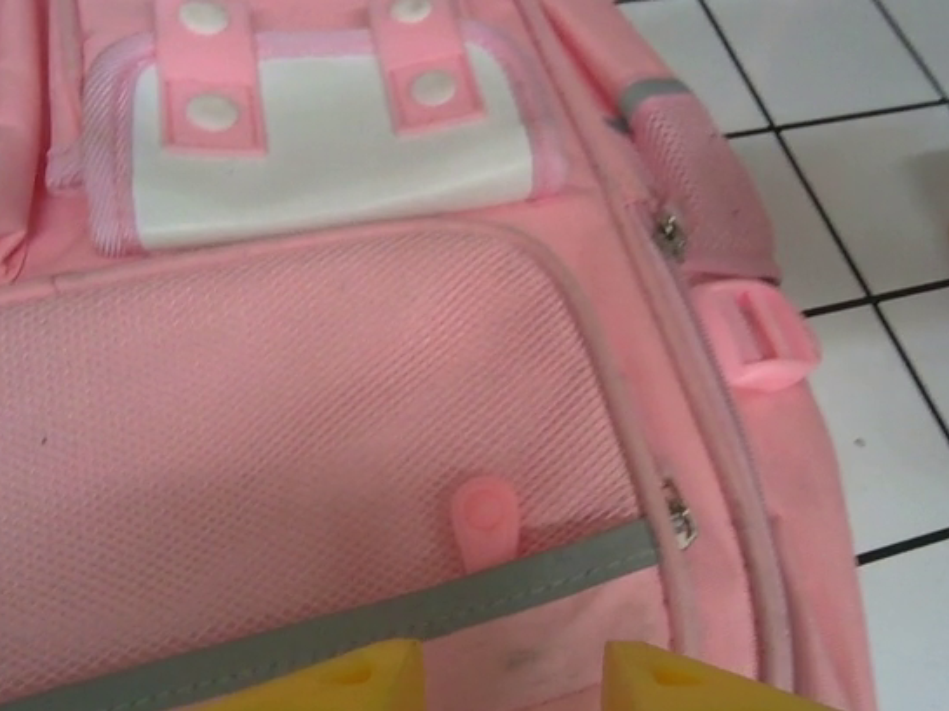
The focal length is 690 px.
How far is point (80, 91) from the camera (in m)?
0.177
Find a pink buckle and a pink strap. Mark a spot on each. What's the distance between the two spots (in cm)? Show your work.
Pink buckle: at (763, 344), depth ≈ 18.6 cm
Pink strap: at (420, 42), depth ≈ 19.6 cm
Gap across the image ≈ 12.8 cm
Depth gap = 19.6 − 18.6 = 1.0 cm
Distance = √(gap across the image² + depth gap²) = √(12.8² + 1.0²) = 12.8 cm
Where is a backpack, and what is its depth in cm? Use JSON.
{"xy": [373, 321], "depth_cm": 15.9}
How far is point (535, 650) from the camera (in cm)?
13.8
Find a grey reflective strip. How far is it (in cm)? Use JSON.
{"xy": [155, 687], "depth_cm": 13.2}
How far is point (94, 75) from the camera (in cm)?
17.5
